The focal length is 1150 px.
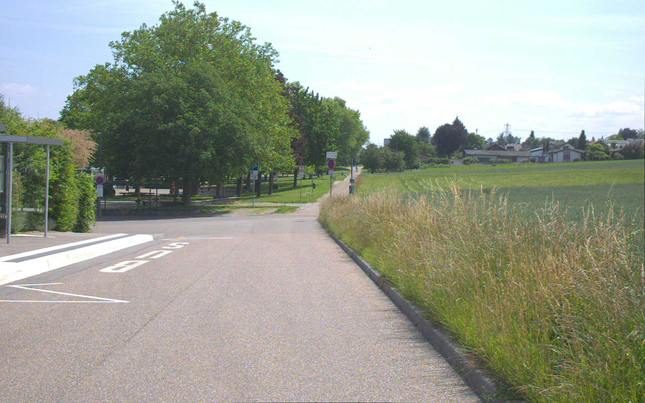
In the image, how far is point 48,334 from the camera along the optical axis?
1183 cm

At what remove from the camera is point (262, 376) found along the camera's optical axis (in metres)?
9.18

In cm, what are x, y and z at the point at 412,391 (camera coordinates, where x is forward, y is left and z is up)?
(869, -70, -145)

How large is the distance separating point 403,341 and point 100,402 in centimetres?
414

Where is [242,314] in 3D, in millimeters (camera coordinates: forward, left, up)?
(13850, 941, -1402)

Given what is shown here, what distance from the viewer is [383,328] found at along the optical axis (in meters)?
12.5

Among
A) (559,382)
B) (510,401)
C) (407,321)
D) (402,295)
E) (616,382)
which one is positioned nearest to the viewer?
(616,382)

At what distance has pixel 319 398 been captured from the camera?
8.33 m

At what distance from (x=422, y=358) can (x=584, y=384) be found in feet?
13.0

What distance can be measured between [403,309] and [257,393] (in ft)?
20.4

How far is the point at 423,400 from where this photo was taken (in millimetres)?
8245

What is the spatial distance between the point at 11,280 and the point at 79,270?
3210 mm

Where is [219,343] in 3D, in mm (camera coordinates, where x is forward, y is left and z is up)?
(11277, 990, -1423)

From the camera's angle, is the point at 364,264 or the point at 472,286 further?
the point at 364,264

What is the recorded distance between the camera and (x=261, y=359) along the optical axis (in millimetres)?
10167

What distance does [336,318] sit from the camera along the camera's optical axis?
13517 millimetres

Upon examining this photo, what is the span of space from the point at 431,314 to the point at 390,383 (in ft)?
11.4

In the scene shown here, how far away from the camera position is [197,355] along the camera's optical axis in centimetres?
1046

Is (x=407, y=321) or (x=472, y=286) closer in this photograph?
(x=472, y=286)

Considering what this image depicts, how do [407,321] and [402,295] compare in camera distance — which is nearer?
[407,321]

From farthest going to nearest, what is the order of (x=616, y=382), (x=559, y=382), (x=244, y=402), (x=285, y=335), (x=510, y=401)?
(x=285, y=335) > (x=244, y=402) > (x=510, y=401) > (x=559, y=382) > (x=616, y=382)

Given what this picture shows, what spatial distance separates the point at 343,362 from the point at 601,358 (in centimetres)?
441

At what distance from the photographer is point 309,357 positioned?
33.8ft
